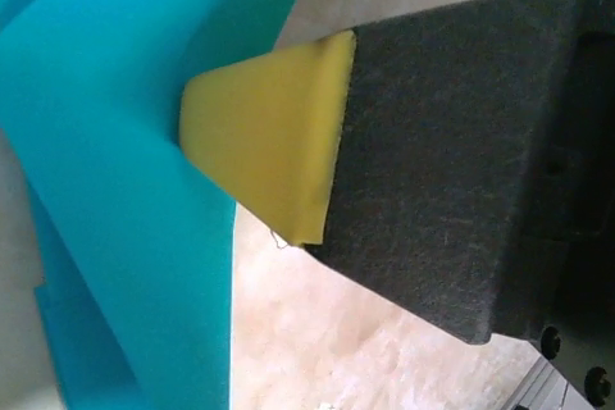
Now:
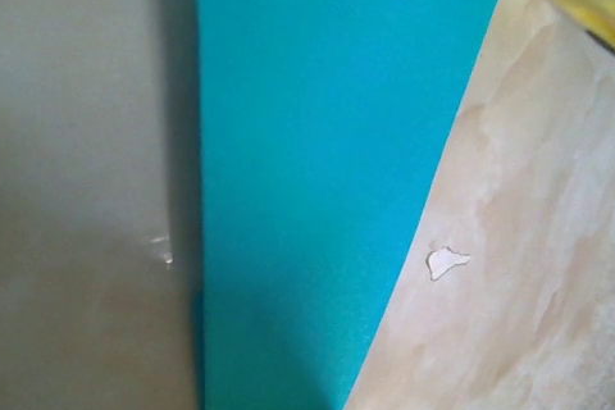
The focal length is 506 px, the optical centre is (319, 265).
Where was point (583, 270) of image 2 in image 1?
hidden
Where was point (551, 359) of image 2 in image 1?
[414, 332]
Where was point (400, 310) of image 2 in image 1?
[253, 269]
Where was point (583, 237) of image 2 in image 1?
hidden
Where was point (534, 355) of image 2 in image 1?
[395, 326]
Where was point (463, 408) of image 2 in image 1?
[329, 364]
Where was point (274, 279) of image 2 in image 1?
[138, 229]
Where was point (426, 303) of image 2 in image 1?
[276, 266]
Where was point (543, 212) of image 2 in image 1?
hidden
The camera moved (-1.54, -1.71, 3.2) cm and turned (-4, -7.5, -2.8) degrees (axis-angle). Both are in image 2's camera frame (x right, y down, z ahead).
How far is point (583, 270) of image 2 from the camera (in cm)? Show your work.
Match in image 1: hidden, so can't triangulate
Depth ≈ 16.9 cm
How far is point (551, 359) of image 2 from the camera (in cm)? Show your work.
Match in image 1: (414, 332)
Lens distortion: small
Corrected for the turn = (414, 332) rotated by (4, 7.5, 2.8) degrees = (481, 304)
Disparity in x = 481 - 551 = -70 px
Pixels from centre = 481 - 319 = 162 px
Depth = (focal length · move right - pixels from centre · move ahead) / disparity = (506 · (-1.54) - 162 · 3.2) / (-70) = (-779.24 - 518.4) / (-70) = -1297.64 / (-70) = 18.5 cm
